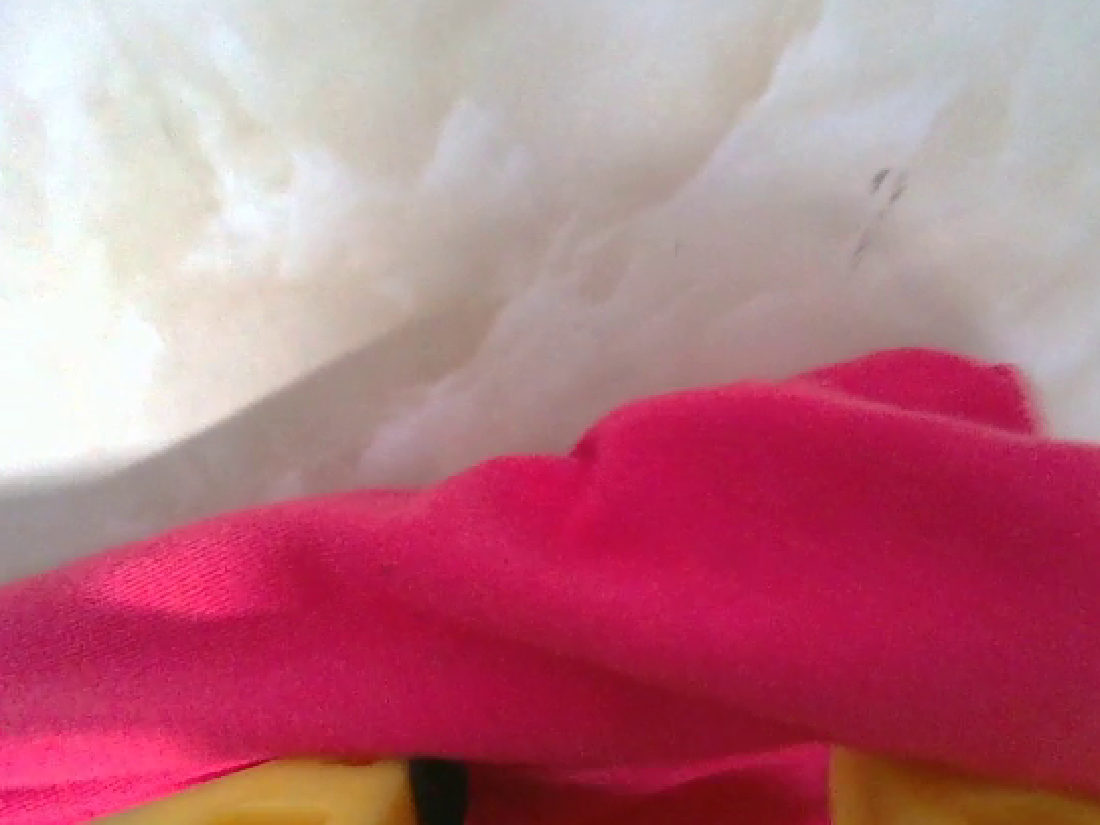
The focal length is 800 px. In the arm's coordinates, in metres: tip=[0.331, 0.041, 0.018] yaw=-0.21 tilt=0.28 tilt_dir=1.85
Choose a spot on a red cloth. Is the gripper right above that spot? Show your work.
Red cloth: pixel (851, 554)
Where the gripper would land: (648, 750)
Offset right in the image ≈ 0.020 m
Offset up in the image ≈ 0.029 m
Image right, in the arm's axes = (cos(yaw), sin(yaw)) = (cos(-0.21), sin(-0.21)) = (0.978, -0.208)
Image up, in the arm's axes = (-sin(yaw), cos(yaw)) = (0.208, 0.978)
Move = offset right * image right + offset up * image up = 0.020 * (0.978, -0.208) + 0.029 * (0.208, 0.978) = (0.026, 0.024) m
Target = tip + move = (0.331, 0.041) + (0.026, 0.024) = (0.357, 0.065) m
Length of the move = sqrt(0.026^2 + 0.024^2) = 0.035 m
Lined up (within 0.02 m)? 0.035 >= 0.02, so no
